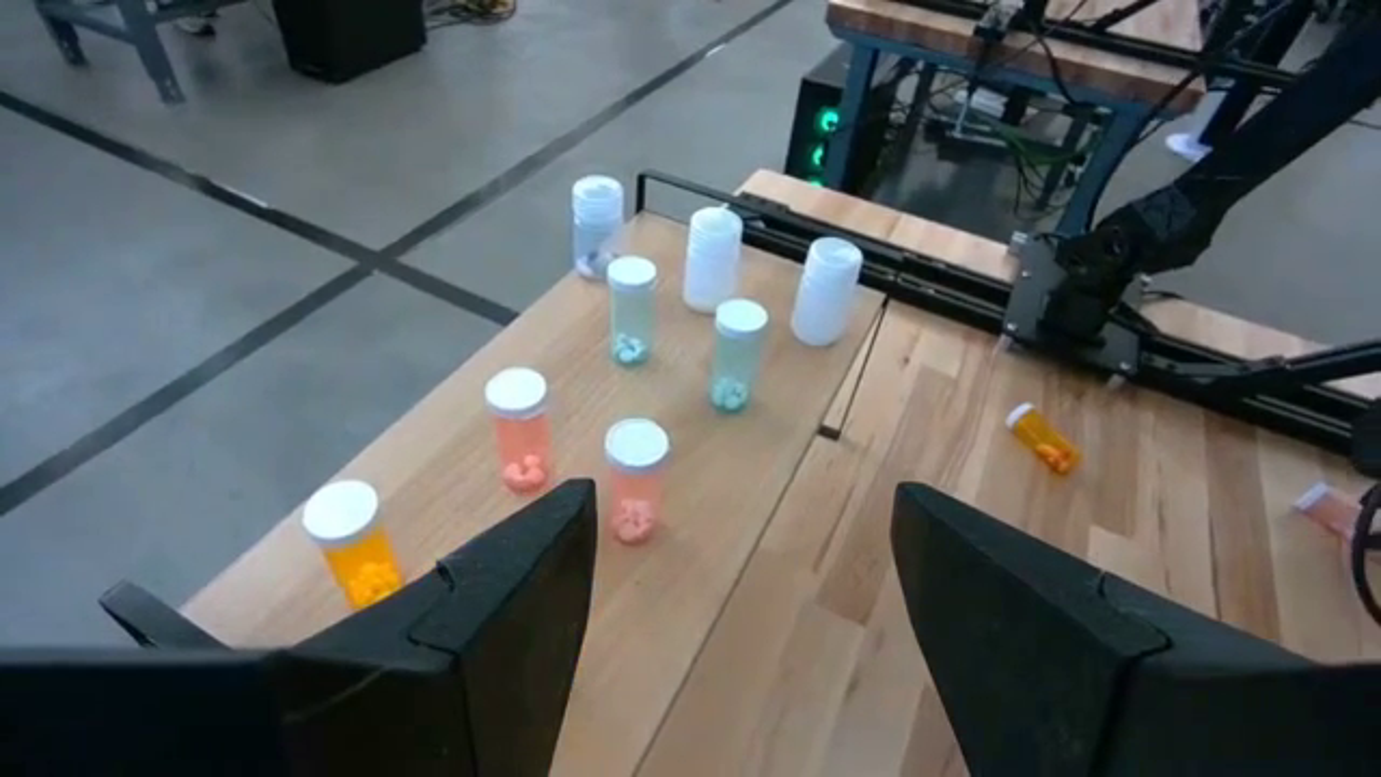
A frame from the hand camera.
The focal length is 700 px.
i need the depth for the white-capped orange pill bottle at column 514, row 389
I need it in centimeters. approximately 31.1 centimeters
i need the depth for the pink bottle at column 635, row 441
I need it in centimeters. approximately 29.6 centimeters
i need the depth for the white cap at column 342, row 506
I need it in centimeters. approximately 26.0 centimeters
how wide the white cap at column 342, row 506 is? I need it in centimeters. approximately 2.6 centimeters
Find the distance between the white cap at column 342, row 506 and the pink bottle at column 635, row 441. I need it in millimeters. approximately 115 millimeters
